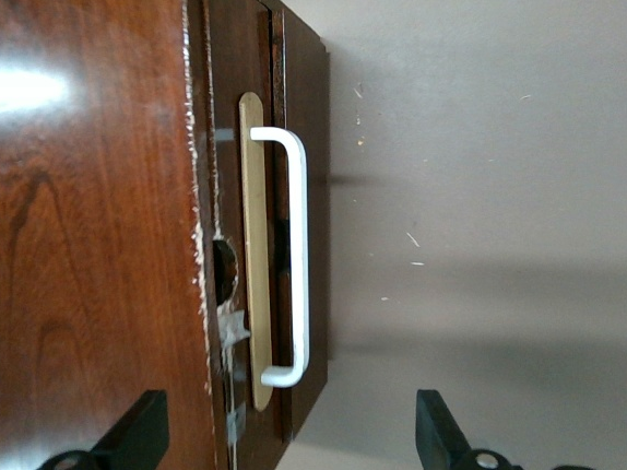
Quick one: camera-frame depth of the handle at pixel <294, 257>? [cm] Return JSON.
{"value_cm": 25.6}
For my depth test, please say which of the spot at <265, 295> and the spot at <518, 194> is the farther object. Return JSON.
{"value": "spot at <518, 194>"}
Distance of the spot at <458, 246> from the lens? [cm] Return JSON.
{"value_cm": 38.0}
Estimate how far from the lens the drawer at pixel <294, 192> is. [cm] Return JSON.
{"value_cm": 24.9}
